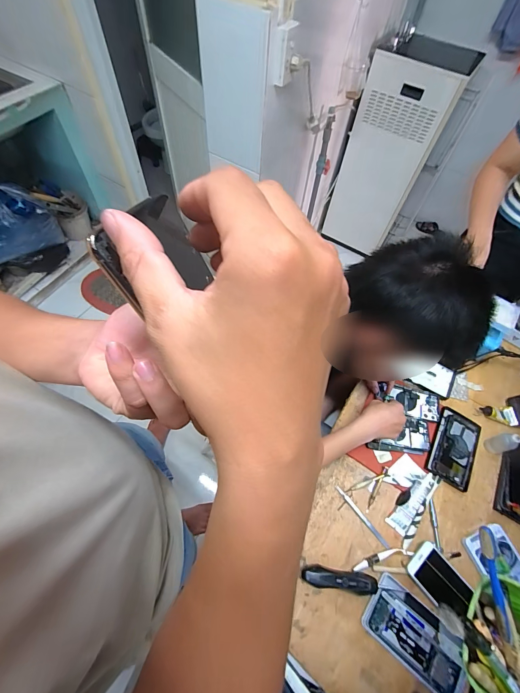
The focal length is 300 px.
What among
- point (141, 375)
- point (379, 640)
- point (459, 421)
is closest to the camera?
point (141, 375)

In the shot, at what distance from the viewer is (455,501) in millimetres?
654

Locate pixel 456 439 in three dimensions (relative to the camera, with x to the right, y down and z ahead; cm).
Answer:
(45.4, 21.5, 70.2)

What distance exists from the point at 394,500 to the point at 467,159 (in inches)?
71.09

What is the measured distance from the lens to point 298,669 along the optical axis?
0.507 meters

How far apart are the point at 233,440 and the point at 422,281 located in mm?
407

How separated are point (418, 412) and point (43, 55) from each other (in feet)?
5.949

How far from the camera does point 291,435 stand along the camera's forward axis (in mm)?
125

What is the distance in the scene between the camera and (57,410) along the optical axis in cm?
30.7

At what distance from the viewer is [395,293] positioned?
1.459 feet

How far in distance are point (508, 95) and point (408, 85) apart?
19.91 inches

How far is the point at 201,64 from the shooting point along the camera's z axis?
3.118 ft

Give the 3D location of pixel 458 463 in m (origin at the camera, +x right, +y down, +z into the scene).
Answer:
(0.443, 0.261, 0.678)

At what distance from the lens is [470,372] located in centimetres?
80.5

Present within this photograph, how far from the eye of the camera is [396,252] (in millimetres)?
487

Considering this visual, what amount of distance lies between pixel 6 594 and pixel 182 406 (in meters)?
0.154

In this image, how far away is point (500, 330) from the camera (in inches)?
28.66

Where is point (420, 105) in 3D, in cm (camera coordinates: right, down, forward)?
(65.3, -97.9, 123.4)

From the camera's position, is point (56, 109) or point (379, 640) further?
point (56, 109)

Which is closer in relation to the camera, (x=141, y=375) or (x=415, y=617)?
(x=141, y=375)

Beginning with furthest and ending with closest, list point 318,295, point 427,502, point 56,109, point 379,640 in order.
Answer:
point 56,109 > point 427,502 > point 379,640 > point 318,295

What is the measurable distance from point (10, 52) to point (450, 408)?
6.580ft

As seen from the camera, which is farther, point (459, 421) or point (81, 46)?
point (81, 46)
